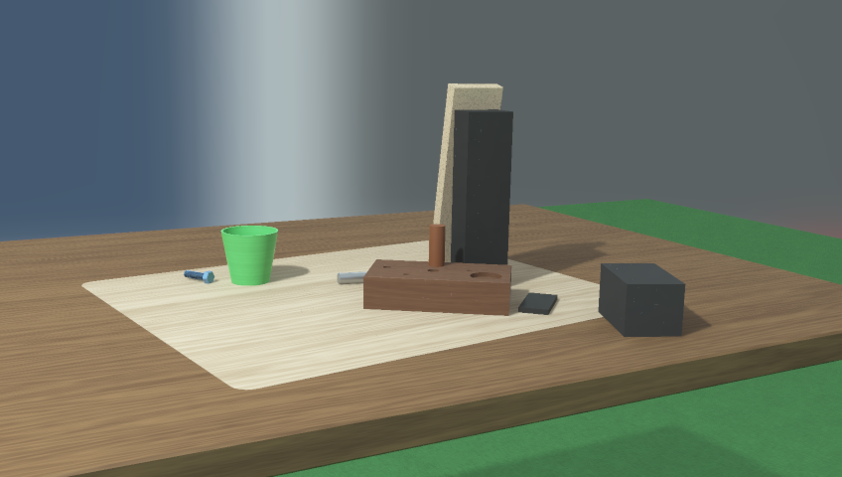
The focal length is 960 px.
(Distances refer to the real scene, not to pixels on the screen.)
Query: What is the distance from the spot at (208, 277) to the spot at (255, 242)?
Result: 6.8 centimeters
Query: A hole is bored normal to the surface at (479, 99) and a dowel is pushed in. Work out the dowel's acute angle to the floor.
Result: 11°
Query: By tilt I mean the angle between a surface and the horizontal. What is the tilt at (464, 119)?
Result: 90°
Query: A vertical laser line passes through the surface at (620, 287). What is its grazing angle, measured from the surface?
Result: 1°
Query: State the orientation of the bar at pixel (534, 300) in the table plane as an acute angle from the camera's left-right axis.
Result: 74°
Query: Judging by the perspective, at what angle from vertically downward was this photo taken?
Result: 79°
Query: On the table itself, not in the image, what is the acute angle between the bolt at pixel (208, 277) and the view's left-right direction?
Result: 28°
